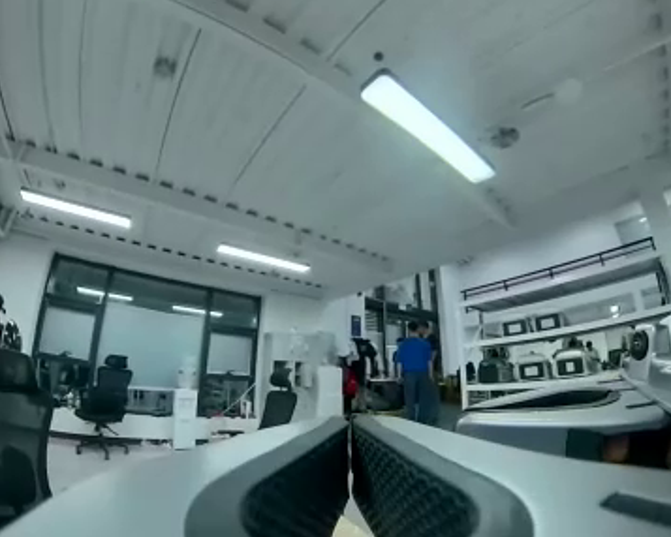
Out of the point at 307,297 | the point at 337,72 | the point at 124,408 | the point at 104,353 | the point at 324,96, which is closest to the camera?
the point at 337,72

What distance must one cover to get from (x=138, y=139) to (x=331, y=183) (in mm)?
1802

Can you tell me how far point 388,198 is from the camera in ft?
9.518

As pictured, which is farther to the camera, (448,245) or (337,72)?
(448,245)

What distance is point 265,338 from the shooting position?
15.765ft

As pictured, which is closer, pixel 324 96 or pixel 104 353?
pixel 324 96

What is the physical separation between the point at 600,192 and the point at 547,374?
2115 mm

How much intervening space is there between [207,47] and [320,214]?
2.079 metres

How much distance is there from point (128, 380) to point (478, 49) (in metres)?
4.747

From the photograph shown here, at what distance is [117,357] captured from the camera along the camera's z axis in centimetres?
319.2

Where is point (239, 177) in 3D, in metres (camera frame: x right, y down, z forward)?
(-0.929, -0.883, 2.626)

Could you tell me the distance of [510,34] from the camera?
1211 millimetres

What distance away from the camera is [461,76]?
1541 millimetres

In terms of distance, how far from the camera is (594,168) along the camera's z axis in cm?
208.3

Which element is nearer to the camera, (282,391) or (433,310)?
(282,391)

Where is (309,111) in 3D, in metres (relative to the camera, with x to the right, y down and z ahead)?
(-0.197, -1.143, 1.920)

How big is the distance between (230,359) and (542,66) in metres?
5.420

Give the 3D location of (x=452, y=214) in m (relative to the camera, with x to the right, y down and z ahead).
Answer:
(1.361, -0.635, 3.148)

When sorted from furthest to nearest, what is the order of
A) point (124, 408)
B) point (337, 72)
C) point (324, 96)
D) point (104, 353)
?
point (104, 353) > point (124, 408) > point (324, 96) > point (337, 72)

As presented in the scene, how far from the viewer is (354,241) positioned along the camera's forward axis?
3902 mm

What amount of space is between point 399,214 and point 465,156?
144.8 centimetres

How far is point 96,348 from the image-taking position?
3.380m

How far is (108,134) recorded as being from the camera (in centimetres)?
196.6
